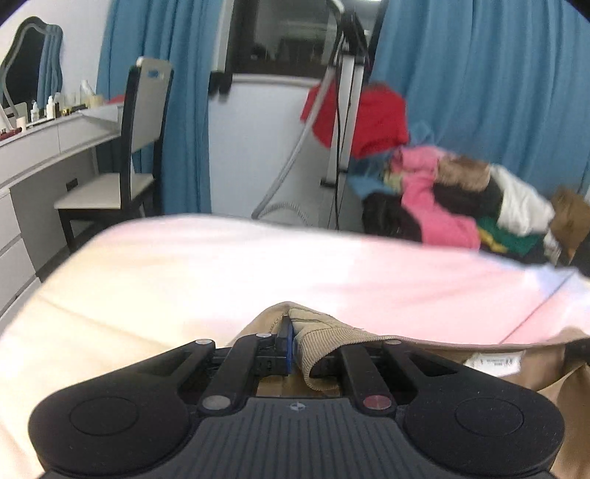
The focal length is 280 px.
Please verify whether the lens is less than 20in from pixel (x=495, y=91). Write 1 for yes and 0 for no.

0

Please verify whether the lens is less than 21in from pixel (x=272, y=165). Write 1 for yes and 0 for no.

0

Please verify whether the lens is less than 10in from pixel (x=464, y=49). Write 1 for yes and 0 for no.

0

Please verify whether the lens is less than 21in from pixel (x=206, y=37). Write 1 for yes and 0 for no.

0

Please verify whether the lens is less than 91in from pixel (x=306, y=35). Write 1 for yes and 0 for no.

1

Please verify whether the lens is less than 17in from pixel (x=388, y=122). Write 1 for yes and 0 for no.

0

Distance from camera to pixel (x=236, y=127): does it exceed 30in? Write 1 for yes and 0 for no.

1

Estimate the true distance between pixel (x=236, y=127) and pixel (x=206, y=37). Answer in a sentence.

I get 19.5in.

